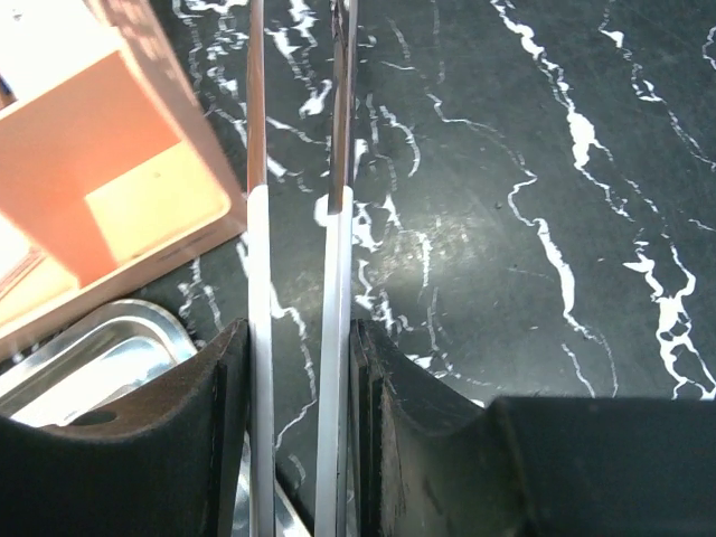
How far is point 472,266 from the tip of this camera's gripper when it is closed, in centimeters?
12.7

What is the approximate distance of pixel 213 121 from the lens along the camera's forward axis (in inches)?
10.31

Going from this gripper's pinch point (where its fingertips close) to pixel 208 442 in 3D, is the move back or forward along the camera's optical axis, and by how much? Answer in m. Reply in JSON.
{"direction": "back", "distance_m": 0.066}

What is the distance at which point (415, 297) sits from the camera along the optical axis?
0.250m

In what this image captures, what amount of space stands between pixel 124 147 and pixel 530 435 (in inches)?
9.83

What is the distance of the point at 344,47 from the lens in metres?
0.159

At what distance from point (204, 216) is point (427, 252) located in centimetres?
11.9

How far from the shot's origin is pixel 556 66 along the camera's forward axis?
0.827 ft

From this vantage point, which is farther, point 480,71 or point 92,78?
point 480,71

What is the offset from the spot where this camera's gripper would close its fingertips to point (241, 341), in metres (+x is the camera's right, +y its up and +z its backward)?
(-0.012, 0.000, 0.029)

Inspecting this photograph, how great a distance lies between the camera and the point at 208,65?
264mm

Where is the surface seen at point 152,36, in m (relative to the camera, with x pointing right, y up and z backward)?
(-0.101, 0.114, -0.231)

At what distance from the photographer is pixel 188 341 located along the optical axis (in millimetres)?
248

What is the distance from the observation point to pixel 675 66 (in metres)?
0.249

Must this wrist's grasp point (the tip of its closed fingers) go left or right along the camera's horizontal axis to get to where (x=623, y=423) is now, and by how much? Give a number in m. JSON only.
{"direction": "right", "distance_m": 0.036}

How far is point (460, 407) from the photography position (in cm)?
8.0

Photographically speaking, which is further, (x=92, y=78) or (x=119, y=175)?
(x=119, y=175)

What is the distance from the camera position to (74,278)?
219 mm

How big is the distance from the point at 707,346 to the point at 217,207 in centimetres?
25.2

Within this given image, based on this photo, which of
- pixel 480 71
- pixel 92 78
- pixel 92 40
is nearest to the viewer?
pixel 92 78

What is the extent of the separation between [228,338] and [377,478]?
56 mm

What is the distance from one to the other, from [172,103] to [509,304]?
0.183 metres

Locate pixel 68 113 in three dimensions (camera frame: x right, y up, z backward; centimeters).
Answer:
(-12.0, 6.4, -19.3)

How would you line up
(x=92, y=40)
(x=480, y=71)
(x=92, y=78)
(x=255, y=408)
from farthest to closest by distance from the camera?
(x=480, y=71)
(x=92, y=40)
(x=92, y=78)
(x=255, y=408)

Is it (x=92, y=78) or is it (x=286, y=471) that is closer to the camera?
(x=92, y=78)

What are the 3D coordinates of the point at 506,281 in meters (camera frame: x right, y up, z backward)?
(0.074, -0.006, -0.248)

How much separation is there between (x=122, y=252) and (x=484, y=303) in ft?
0.635
